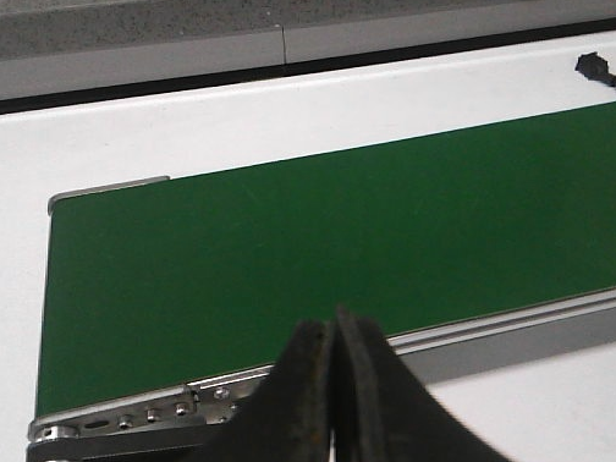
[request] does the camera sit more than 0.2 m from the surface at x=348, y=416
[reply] Nope
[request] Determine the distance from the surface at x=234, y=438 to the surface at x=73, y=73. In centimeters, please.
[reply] 55.4 cm
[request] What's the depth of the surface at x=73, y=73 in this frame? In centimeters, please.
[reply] 55.9 cm
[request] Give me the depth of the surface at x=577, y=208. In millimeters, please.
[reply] 379 mm
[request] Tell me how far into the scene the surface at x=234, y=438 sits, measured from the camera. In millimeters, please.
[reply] 73 mm
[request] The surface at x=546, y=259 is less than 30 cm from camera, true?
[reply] Nope
